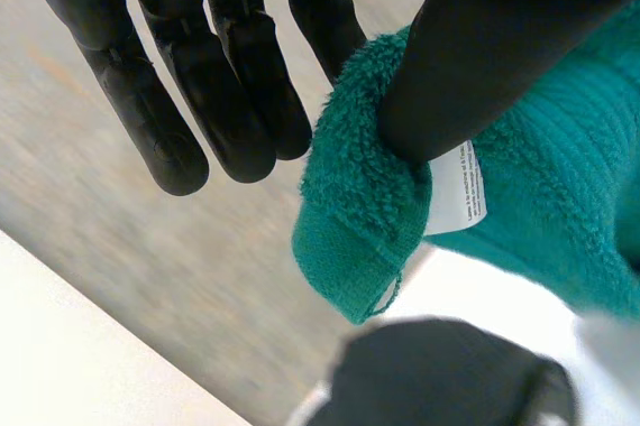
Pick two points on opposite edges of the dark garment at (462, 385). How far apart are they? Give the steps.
Real span: about 20.0 cm
Edges: (332, 385), (569, 385)
Span in pixels = 569 - 332 = 237 px
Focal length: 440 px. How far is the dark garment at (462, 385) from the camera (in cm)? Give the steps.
Distance = focal length * real span / span in pixels = 440 * 20.0 / 237 = 37.1 cm
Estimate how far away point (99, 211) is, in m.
0.630
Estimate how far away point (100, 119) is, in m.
0.623
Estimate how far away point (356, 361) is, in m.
0.439
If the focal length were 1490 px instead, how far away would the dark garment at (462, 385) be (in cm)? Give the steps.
Distance = focal length * real span / span in pixels = 1490 * 20.0 / 237 = 125.7 cm
